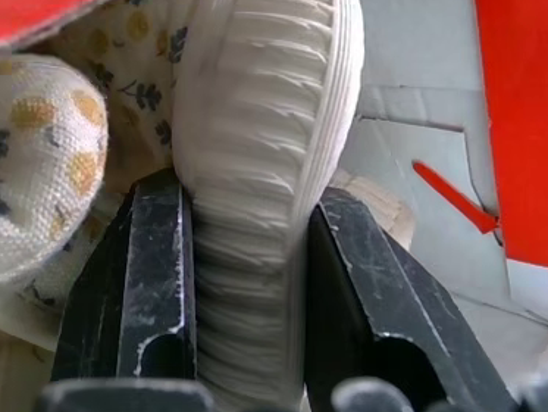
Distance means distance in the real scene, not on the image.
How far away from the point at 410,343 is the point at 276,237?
0.022 meters

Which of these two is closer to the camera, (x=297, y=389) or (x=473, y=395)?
(x=473, y=395)

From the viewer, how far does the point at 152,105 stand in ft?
0.304

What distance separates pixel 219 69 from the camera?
0.080 meters

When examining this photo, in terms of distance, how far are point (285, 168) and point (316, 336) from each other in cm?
2.2

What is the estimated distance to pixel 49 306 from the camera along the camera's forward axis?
88mm

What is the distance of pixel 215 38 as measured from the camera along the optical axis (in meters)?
0.080

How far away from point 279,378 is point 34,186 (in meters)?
0.044

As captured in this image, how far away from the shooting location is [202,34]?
8.1cm

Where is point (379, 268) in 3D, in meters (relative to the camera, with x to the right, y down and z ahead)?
(0.012, 0.007, 0.071)

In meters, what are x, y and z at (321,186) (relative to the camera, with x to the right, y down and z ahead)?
(0.006, -0.003, 0.080)

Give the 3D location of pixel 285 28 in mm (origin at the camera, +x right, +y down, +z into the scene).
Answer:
(2, -24, 79)

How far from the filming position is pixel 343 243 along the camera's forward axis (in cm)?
7.3

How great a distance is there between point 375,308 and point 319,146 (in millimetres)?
23

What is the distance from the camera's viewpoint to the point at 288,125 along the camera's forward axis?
0.254 ft

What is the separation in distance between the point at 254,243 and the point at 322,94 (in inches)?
0.85

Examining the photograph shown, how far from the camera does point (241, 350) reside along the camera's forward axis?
83mm

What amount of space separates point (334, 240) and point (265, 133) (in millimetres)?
17

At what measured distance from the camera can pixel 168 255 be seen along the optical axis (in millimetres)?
67
